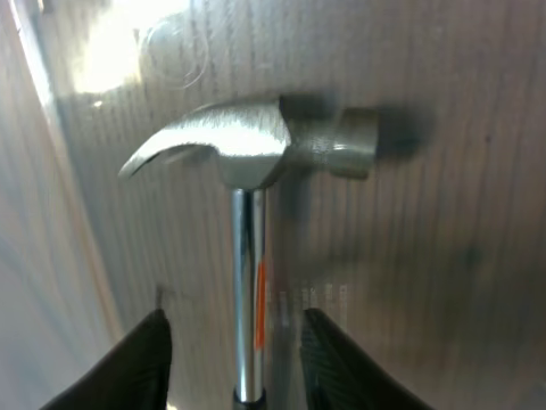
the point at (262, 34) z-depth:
9.6 centimeters.
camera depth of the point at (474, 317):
11.8 centimeters.
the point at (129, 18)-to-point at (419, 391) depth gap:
3.4 centimeters.
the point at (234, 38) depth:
9.8 centimeters.
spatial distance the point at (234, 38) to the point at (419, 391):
13.2 centimeters.
